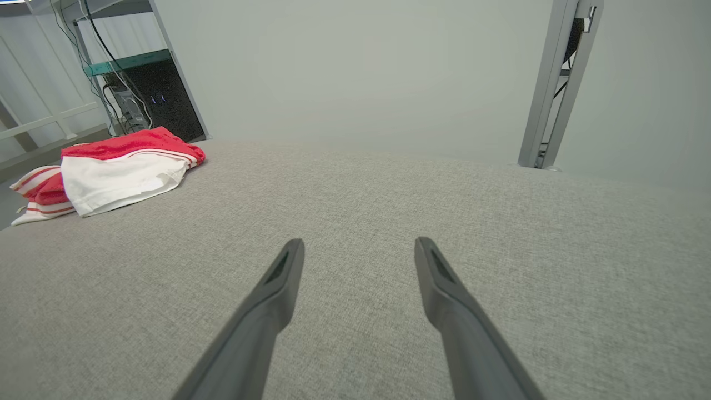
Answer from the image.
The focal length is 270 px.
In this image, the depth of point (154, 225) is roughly 26 cm.
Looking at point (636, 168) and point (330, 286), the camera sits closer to point (330, 286).
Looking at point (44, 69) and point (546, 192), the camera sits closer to point (546, 192).
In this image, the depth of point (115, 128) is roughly 151 cm.
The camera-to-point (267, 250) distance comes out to 21 cm.
